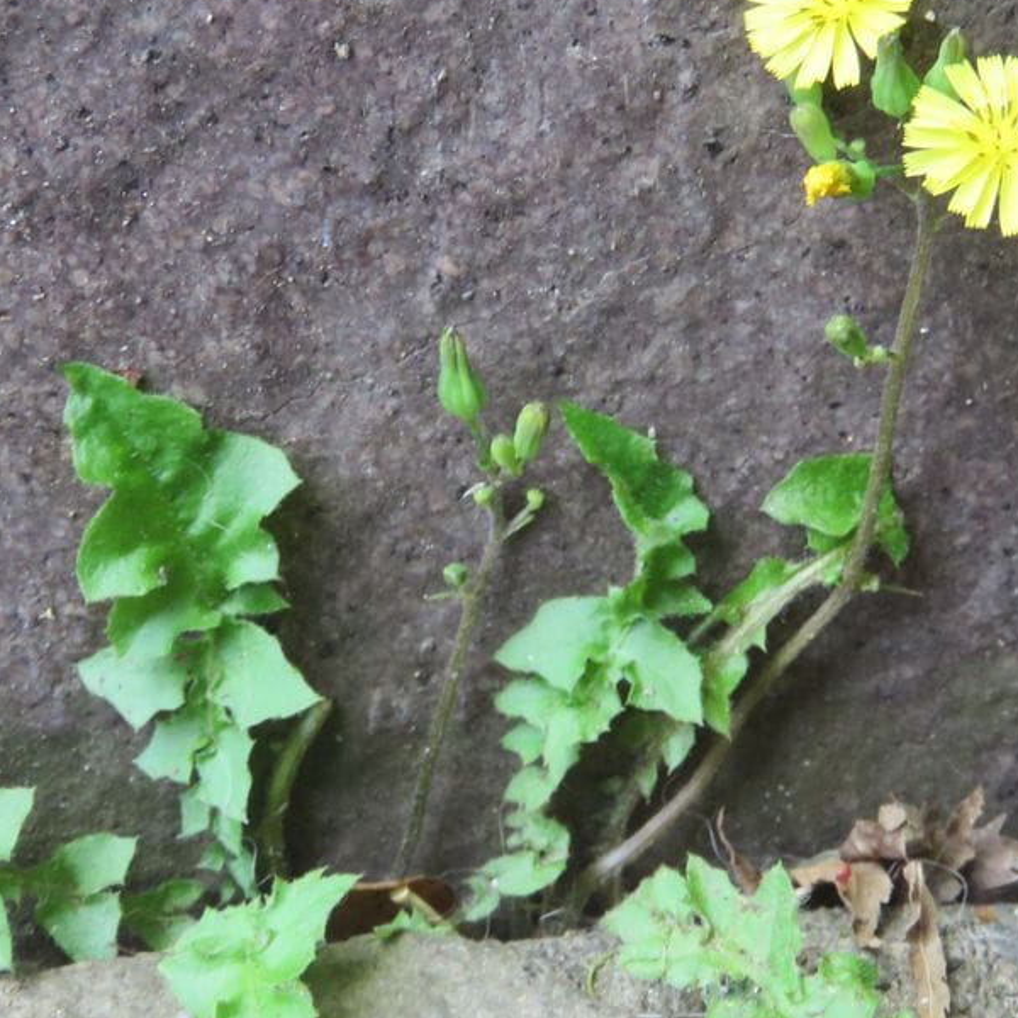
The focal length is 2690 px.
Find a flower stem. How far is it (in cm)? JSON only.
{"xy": [832, 599], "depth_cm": 17.1}
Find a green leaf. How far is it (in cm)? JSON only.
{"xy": [185, 596], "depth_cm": 16.6}
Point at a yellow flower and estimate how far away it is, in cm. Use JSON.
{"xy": [1005, 145], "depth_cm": 15.7}
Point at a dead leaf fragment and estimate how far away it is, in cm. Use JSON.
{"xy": [927, 962], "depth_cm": 17.1}
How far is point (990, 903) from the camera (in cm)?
17.9
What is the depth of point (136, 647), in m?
0.166
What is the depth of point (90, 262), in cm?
16.2
